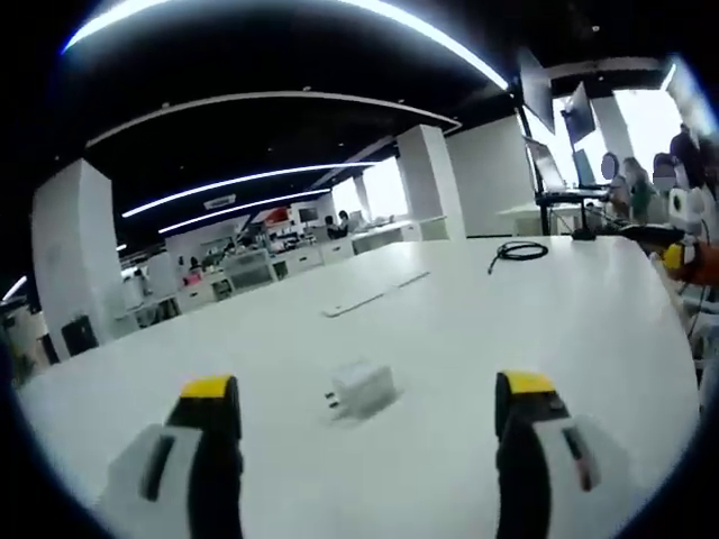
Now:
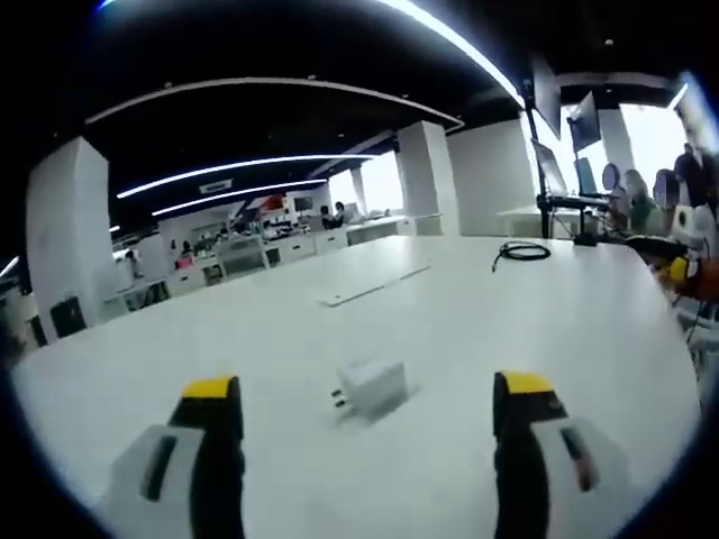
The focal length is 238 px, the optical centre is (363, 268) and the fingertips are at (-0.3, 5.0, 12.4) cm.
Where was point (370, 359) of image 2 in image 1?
[360, 362]
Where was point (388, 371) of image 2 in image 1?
[376, 373]
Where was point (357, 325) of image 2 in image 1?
[355, 332]
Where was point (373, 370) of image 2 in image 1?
[362, 372]
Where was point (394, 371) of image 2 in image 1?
[382, 373]
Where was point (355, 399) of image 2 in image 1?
[347, 400]
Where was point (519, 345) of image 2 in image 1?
[518, 345]
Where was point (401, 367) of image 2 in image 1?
[388, 370]
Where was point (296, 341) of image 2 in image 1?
[297, 351]
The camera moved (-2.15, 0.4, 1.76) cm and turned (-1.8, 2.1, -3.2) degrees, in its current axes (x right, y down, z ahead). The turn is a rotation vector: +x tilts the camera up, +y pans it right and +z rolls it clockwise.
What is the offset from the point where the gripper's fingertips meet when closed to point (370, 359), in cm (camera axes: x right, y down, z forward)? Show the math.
Match in image 1: (360, 362)
Lens distortion: small
Corrected for the turn = (360, 362) rotated by (1.8, -2.1, 3.2) degrees = (346, 353)
Shift in x = 346 − 370 = -24 px
Pixels from centre = 346 − 363 = -17 px
Depth = (focal length × move right − pixels from centre × move ahead) ÷ shift = (238 × (-2.15) − (-17) × 1.76) ÷ (-24) = (-511.7 − (-29.92)) ÷ (-24) = -481.78 ÷ (-24) = 20.1 cm
Right of the camera ≈ 0.6 cm
Down from the camera ≈ 8.1 cm
Offset = (right, down, depth) − fingertips = (0.6, 8.1, 20.1) − (-0.3, 5.0, 12.4) = (0.9, 3.1, 7.7) cm
Would the fingertips close on that exact spot? no
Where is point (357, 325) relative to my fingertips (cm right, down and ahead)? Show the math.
Match in image 1: (355, 332)
Lens distortion: small
Corrected for the turn = (355, 332) rotated by (1.8, -2.1, 3.2) degrees = (343, 323)
Shift in x = 343 − 357 = -14 px
Pixels from centre = 343 − 363 = -20 px
Depth = (focal length × move right − pixels from centre × move ahead) ÷ shift = (238 × (-2.15) − (-20) × 1.76) ÷ (-14) = (-511.7 − (-35.2)) ÷ (-14) = -476.5 ÷ (-14) = 34.0 cm
Right of the camera ≈ -0.9 cm
Down from the camera ≈ 8.4 cm
Offset = (right, down, depth) − fingertips = (-0.9, 8.4, 34.0) − (-0.3, 5.0, 12.4) = (-0.6, 3.4, 21.6) cm
Would the fingertips close on that exact spot? no
